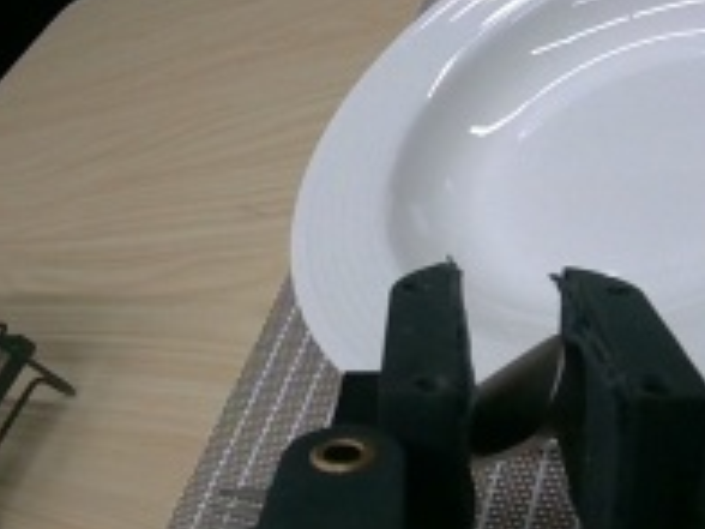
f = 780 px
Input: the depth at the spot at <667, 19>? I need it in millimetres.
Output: Around 260 millimetres.
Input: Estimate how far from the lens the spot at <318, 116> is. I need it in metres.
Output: Around 0.378 metres.
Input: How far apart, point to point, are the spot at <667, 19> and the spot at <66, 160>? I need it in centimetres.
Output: Around 39.4 centimetres.
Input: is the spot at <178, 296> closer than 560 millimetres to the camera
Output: Yes.
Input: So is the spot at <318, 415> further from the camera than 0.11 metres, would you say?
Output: Yes.
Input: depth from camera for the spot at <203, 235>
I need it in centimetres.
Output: Around 36.8 centimetres.
